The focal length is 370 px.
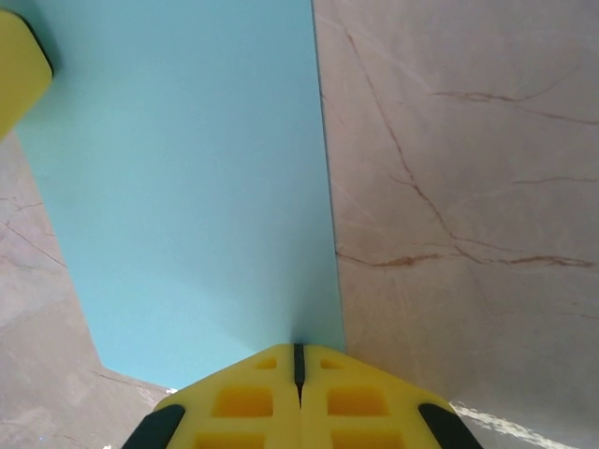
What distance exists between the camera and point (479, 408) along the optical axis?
0.251ft

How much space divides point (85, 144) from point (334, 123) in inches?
2.73

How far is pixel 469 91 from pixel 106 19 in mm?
75

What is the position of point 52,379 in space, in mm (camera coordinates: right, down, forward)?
(-111, 70, 167)

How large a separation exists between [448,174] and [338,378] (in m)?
0.044

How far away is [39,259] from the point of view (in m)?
0.130

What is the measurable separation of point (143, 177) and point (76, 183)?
0.028 metres

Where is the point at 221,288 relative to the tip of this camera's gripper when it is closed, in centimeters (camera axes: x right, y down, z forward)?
(-2.1, -1.9, 0.3)

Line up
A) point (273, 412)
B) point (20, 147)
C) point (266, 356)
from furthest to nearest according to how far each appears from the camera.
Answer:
point (20, 147) → point (266, 356) → point (273, 412)

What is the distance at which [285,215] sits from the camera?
0.078 m

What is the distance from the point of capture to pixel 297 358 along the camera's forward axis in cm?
8.1

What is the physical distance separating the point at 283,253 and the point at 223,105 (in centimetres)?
3.4

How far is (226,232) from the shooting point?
3.43 inches

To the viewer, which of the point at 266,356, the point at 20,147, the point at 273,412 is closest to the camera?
the point at 273,412

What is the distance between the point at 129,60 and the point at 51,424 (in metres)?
0.202

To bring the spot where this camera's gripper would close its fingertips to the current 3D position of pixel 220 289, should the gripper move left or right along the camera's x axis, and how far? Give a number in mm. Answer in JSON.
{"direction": "left", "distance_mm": 21}

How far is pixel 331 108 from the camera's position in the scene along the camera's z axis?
0.214 ft

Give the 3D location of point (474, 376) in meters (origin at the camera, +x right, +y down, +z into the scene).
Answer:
(0.036, 0.031, 0.074)

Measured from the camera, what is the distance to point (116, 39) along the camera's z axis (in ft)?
0.259

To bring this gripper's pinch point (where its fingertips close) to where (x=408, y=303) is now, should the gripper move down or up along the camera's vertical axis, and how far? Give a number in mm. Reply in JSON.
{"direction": "up", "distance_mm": 19}

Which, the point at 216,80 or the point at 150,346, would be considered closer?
the point at 216,80

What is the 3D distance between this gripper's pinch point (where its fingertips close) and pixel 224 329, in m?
0.024

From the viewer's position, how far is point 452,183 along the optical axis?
6.2 centimetres

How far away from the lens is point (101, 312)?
126mm

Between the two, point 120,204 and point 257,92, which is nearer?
point 257,92

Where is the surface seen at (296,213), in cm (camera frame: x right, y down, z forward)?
(0.0, -0.3, 7.7)

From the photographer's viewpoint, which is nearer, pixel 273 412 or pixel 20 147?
pixel 273 412
